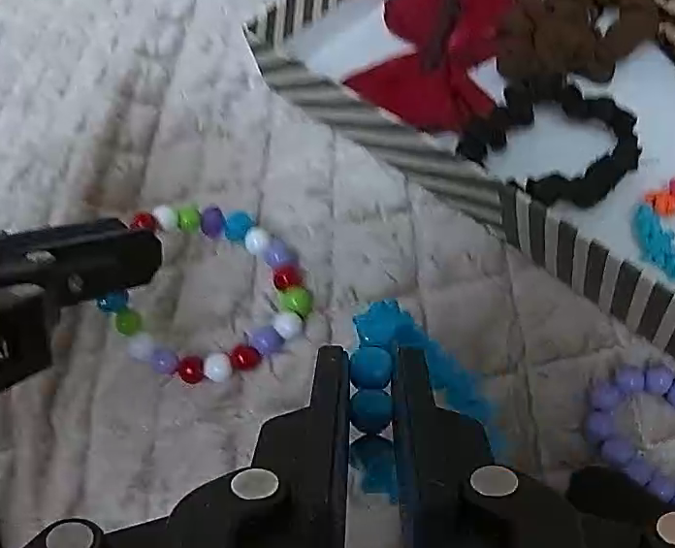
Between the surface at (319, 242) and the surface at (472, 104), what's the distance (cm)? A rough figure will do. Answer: 8cm
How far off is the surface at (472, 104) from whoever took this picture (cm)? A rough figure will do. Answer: 23cm
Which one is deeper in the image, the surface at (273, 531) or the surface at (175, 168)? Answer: The surface at (175, 168)
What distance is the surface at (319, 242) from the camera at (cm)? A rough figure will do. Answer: 23cm
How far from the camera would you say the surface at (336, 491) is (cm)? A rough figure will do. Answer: 8cm
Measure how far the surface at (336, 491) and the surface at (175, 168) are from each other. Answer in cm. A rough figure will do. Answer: 22cm
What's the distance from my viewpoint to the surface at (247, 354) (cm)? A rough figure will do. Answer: 20cm
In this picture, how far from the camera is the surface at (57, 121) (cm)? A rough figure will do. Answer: 32cm
